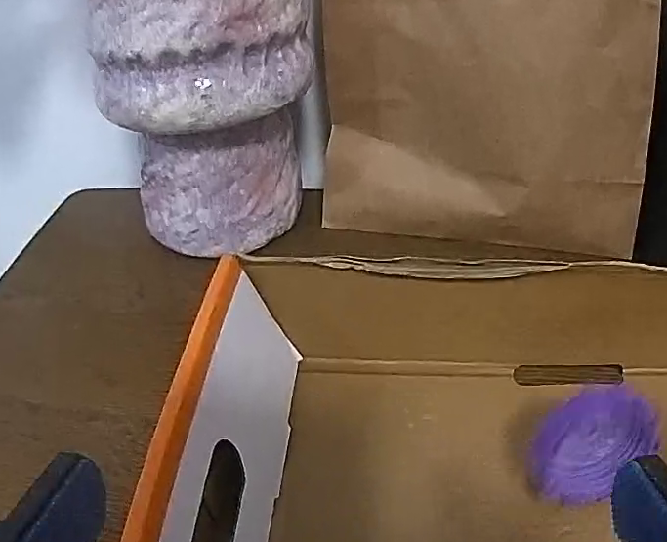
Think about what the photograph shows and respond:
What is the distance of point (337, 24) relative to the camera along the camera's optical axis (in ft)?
1.12

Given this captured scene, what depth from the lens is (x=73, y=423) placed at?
0.27 m

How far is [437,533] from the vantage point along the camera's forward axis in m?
0.22

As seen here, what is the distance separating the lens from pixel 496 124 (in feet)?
1.10

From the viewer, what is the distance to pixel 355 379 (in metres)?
0.29

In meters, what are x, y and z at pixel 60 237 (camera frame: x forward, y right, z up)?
(0.405, -0.199, 0.025)

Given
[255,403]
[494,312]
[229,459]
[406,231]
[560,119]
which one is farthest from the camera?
[406,231]

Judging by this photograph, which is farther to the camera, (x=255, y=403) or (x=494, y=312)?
(x=494, y=312)

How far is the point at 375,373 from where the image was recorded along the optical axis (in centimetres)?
28.9

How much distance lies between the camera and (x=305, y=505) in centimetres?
23.3

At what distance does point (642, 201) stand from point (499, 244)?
0.10 meters

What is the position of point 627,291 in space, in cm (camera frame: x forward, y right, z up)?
(25.1, 13.4, -0.9)

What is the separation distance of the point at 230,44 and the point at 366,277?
0.14 metres

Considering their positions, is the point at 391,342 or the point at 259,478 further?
the point at 391,342

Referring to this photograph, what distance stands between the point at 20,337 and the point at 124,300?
0.226 feet

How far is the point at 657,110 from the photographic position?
1.036 feet

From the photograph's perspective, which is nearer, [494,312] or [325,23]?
[494,312]

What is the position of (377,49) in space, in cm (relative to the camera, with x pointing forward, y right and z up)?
(34.0, 2.5, 13.2)

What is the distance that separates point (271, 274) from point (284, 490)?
0.09 meters

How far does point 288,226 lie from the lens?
15.39 inches

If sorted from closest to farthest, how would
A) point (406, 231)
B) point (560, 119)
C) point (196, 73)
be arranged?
point (196, 73)
point (560, 119)
point (406, 231)

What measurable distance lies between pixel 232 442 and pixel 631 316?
0.618 ft

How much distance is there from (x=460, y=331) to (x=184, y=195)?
0.600 ft
